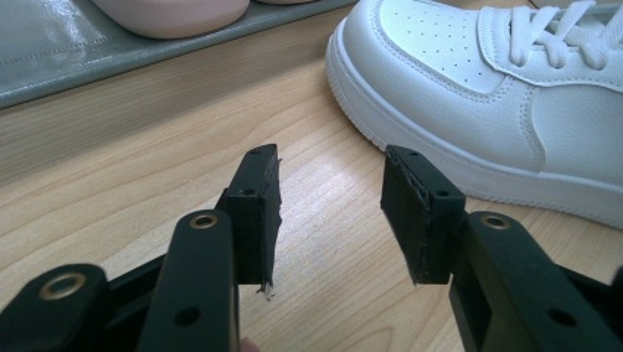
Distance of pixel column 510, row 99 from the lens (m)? Approximately 0.160 metres.
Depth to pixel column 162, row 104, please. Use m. Pixel column 162, row 104 sits about 0.181 metres away.
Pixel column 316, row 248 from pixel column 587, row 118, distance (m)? It's about 0.153 metres.
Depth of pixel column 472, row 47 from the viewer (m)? Looks like 0.167 metres.
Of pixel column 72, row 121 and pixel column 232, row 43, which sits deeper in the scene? Farther: pixel column 232, row 43
